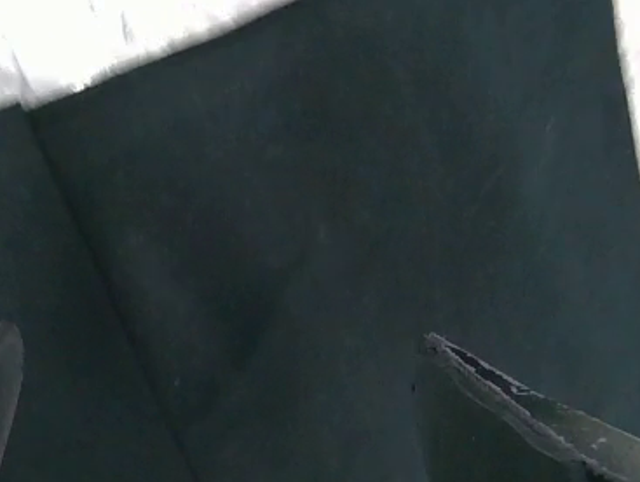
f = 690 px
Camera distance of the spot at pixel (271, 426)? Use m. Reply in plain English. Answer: About 0.266 meters.
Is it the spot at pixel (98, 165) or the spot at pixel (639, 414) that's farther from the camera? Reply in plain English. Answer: The spot at pixel (639, 414) is farther.
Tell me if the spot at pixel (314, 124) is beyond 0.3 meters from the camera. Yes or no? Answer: No.
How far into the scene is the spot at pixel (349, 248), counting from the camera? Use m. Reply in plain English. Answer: The camera is 0.265 meters from the spot at pixel (349, 248).
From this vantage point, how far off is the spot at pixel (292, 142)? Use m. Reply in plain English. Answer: Approximately 0.247 meters.
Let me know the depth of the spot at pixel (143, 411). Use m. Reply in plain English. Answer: Estimated at 0.243 meters.
